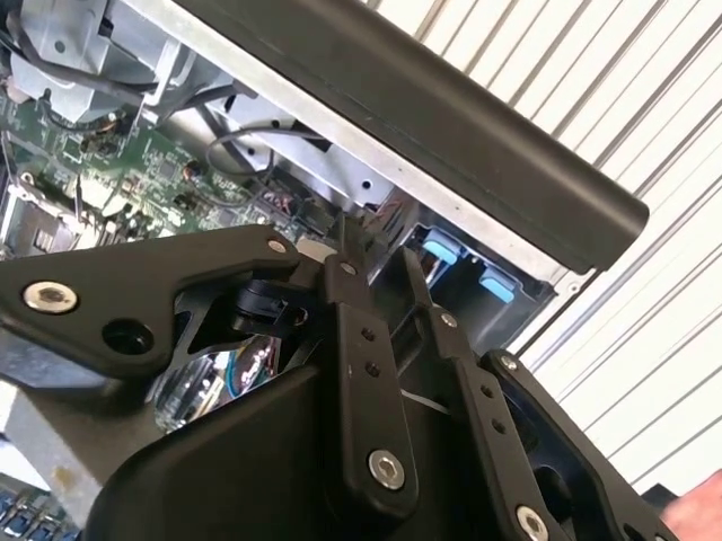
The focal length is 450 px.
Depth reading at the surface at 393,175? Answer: 0.183 metres
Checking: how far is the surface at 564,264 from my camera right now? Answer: 0.186 metres
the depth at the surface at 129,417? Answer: 0.069 metres
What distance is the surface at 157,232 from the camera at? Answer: 0.379 metres
